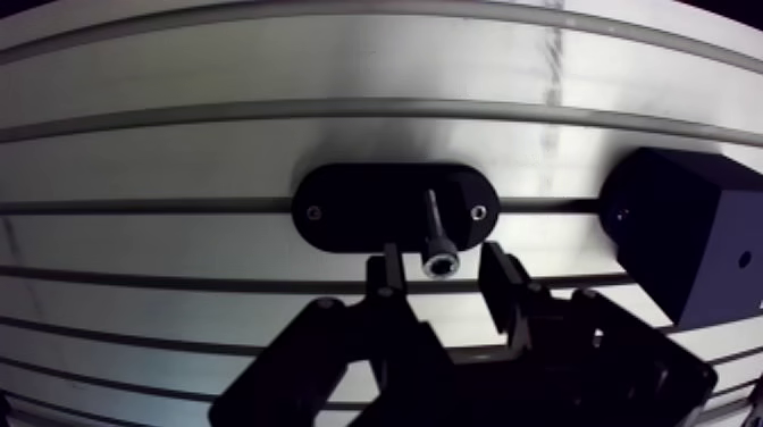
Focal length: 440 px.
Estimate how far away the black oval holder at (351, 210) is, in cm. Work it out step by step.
True span ≈ 10.6 cm
Edges: (291, 207), (501, 207)
Span in pixels = 501 − 291 = 210 px
Distance = focal length × true span / span in pixels = 440 × 10.6 / 210 = 22.2 cm
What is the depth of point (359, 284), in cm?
24.7
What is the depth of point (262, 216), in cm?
22.6
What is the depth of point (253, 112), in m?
0.210
